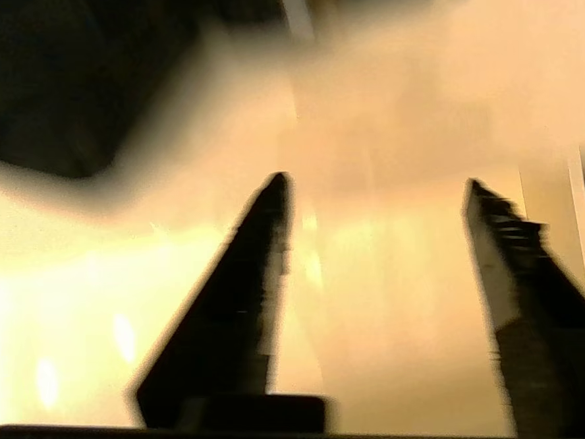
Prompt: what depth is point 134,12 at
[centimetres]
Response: 21.0 centimeters

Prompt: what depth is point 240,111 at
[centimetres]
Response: 21.9 centimeters

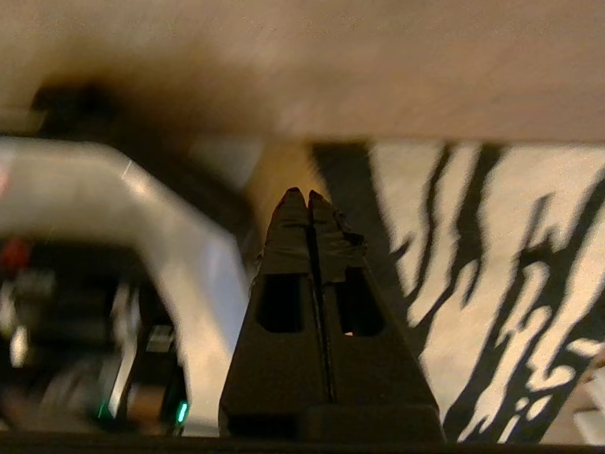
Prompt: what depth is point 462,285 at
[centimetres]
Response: 71.9 centimeters

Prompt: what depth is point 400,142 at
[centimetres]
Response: 60.8 centimeters

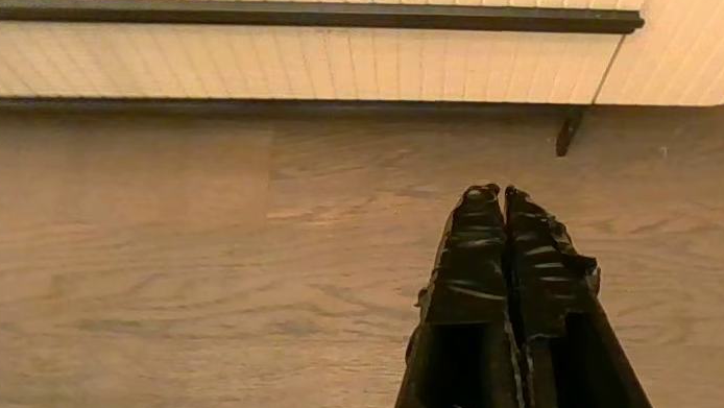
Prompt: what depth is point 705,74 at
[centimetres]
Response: 59.0 centimeters

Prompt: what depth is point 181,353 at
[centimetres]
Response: 71.6 centimeters

